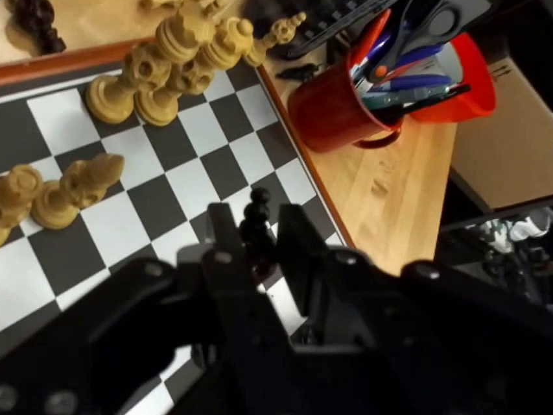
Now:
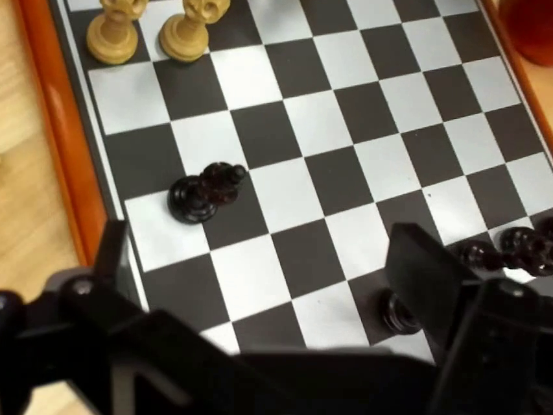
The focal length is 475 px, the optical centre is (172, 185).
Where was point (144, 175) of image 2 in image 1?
hidden
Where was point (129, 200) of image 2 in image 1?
hidden
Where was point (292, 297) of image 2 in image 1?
out of view
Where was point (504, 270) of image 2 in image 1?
hidden
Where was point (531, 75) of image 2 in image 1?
[316, 162]
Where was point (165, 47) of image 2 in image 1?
[38, 219]
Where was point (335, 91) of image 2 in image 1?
[190, 220]
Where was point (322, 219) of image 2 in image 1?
hidden
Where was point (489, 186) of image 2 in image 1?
hidden
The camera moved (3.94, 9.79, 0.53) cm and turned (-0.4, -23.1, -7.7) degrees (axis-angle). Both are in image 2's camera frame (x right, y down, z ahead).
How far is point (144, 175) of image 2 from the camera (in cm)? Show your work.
Same point in image 1: hidden, so can't triangulate
Estimated depth: about 26.7 cm
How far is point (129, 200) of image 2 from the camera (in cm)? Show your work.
Same point in image 1: hidden, so can't triangulate
Estimated depth: about 26.1 cm
